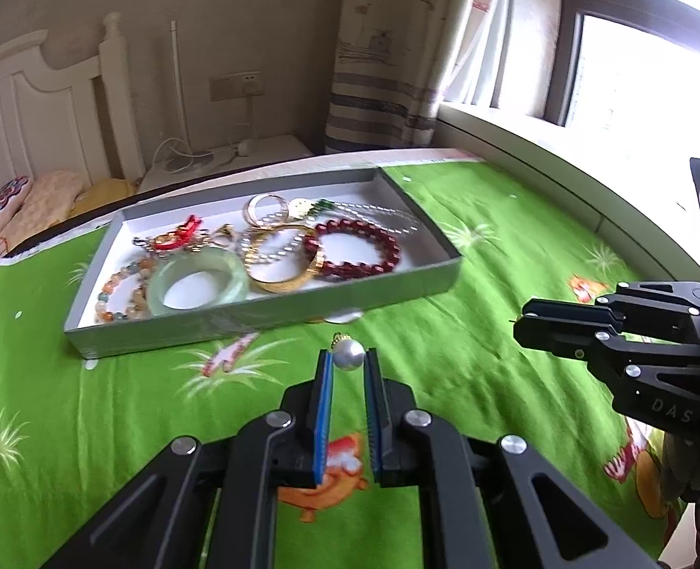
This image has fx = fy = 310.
Operator: Camera distance of the spot at pixel (x=135, y=376)? (in centimeters) Use a full sentence.
Robot: From where the picture was taken, the spot at pixel (x=135, y=376) is about 16.1 centimeters away.
Operator: From the camera, how far is the spot at pixel (x=229, y=339)? (in centimeters) Use a full sentence.
Robot: From where the picture was taken, the spot at pixel (x=229, y=339) is about 19.0 centimeters away.
Operator: closer to camera: the spot at pixel (x=292, y=262) or the spot at pixel (x=302, y=129)? Use a full sentence.
Robot: The spot at pixel (x=292, y=262) and the spot at pixel (x=302, y=129) differ in depth, and the closer of them is the spot at pixel (x=292, y=262).
Operator: how far apart the spot at pixel (x=302, y=129) and the spot at pixel (x=391, y=449)
(in centimeters) Use a full sentence.
Robot: Between the spot at pixel (x=302, y=129) and the spot at pixel (x=391, y=449), the distance is 109.2 centimeters.
Operator: Depth reading at the spot at pixel (x=391, y=449)? (in centimeters) Tell me briefly.
Robot: The depth of the spot at pixel (x=391, y=449) is 7.2 centimeters.
Operator: distance from camera to the spot at pixel (x=237, y=146)? (in centimeters) Use a full sentence.
Robot: Measured from the camera, the spot at pixel (x=237, y=146) is 87.5 centimeters away.
Operator: Find the distance between the spot at pixel (x=276, y=463) and the camera. (in centimeters) Use a full sentence.
Robot: Looking through the camera, the spot at pixel (x=276, y=463) is about 6.8 centimeters away.
Operator: For the log: distance between the spot at pixel (x=237, y=146) and the spot at pixel (x=135, y=376)? (in centimeters) Use a full sentence.
Robot: The spot at pixel (x=237, y=146) and the spot at pixel (x=135, y=376) sit about 90.0 centimeters from each other.
